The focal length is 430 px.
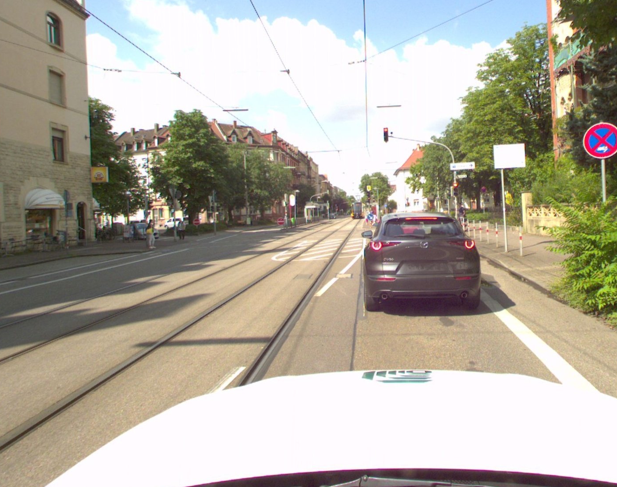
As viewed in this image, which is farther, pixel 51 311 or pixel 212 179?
pixel 212 179

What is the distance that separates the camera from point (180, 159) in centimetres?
4684

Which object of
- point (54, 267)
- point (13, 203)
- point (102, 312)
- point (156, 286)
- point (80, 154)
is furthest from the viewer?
point (80, 154)

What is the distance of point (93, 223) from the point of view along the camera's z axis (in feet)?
104

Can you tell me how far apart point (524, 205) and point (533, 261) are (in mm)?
9589

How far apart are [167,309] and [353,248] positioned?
10721mm

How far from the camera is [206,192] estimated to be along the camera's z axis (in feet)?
161

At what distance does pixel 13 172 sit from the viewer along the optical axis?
1002 inches

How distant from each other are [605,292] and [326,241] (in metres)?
18.0

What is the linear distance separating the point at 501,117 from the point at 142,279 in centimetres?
2598

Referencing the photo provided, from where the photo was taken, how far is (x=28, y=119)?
87.0 ft

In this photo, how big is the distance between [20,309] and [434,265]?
8064mm

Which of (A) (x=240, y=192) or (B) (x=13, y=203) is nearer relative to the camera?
(B) (x=13, y=203)

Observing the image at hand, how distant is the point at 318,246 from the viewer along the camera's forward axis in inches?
778

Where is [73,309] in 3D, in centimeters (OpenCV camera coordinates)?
(-407, 112, 888)

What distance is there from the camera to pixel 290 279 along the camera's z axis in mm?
10199

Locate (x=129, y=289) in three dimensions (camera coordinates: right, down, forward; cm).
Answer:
(-382, 97, 1073)

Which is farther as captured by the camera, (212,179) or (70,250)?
(212,179)

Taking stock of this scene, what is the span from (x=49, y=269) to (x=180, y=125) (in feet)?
108

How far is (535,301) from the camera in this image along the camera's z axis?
6700 millimetres

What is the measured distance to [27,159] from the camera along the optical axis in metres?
26.5

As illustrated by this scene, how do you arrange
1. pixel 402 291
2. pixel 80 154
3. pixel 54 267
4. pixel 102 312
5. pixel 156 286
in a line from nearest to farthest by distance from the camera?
1. pixel 402 291
2. pixel 102 312
3. pixel 156 286
4. pixel 54 267
5. pixel 80 154

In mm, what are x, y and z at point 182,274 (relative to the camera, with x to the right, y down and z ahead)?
(-3300, 793, 12956)
